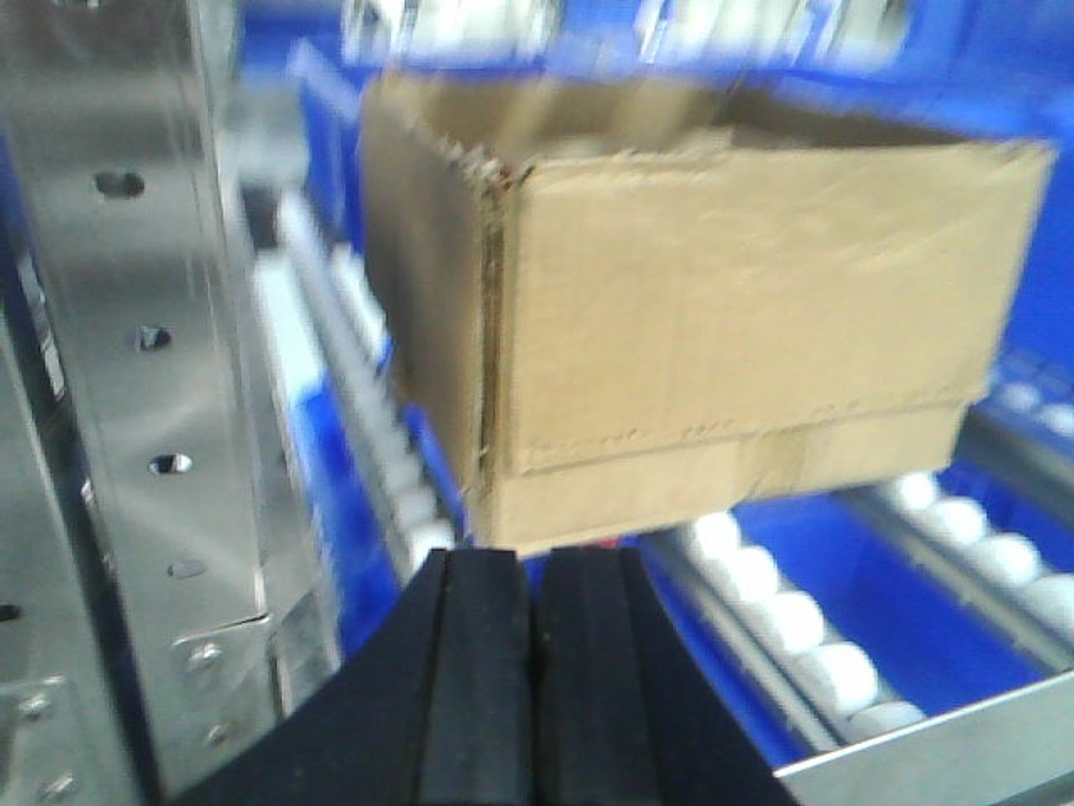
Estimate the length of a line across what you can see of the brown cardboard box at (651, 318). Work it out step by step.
Real size ≈ 34.6 cm
Endpoints: (387, 312), (1001, 327)
Size in pixels = √((1001 − 387)² + (327 − 312)²) = 614 px
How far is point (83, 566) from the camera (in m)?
0.287
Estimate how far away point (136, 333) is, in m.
0.258
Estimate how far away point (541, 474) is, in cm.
38.2
